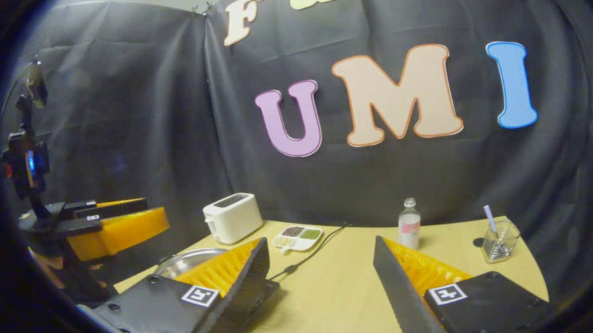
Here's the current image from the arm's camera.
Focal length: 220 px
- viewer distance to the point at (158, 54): 29.5 inches
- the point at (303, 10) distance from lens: 24.3 inches
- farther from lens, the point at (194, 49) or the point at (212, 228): The point at (194, 49)
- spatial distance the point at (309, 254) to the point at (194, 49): 47.6 inches
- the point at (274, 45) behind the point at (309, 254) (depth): 4.3 inches
